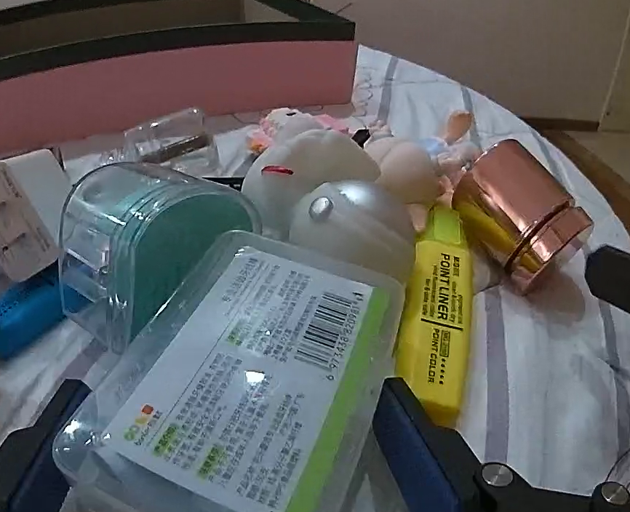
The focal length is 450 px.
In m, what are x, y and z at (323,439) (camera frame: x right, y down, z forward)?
(0.003, 0.036, 0.083)

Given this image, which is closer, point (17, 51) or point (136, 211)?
point (136, 211)

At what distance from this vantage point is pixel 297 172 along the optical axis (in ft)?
0.495

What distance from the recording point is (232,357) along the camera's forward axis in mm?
93

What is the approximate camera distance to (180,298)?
0.104 m

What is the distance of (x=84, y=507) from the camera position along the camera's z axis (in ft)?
0.293

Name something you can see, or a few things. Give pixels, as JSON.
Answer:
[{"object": "clear plastic case", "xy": [232, 391]}]

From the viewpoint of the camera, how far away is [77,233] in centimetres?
11.0

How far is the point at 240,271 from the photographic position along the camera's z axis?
11.3cm

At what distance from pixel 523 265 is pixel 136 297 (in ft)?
0.456

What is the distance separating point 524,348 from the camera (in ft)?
0.502

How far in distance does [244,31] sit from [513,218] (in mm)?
179

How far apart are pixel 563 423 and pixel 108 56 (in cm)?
26.7

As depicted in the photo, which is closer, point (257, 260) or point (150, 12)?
point (257, 260)

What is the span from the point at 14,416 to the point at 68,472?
5.0cm

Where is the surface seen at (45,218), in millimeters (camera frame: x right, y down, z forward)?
(-87, -13, 127)

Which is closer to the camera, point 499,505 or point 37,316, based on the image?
point 499,505

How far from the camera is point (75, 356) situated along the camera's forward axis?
0.124 meters
